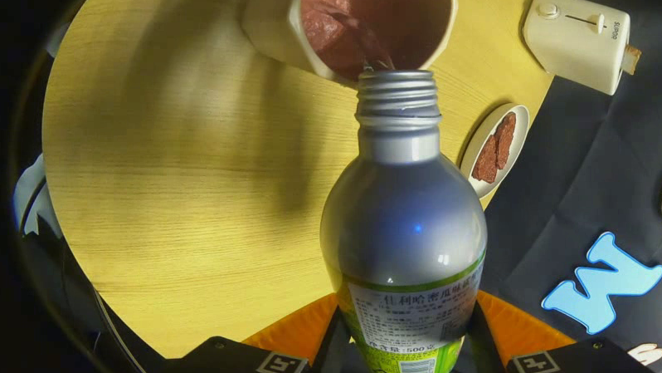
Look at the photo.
Q: Where in the image do you see a small dish, and how far from the camera (in cm)?
A: x=495, y=149, 42 cm
Q: Is the separation between the bottle at pixel x=403, y=226 and the camera under 3 cm?
A: no
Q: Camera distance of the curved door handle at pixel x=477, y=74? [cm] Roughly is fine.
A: I can't tell, because I don't see any curved door handle.
Q: How far does the worktop at pixel x=182, y=208 lie from the point of view of this shot? [cm] Roughly is fine.
A: 24 cm from the camera.
Q: From this vantage point, how far off is pixel x=374, y=128? [cm] Roughly is fine.
A: 8 cm, roughly.
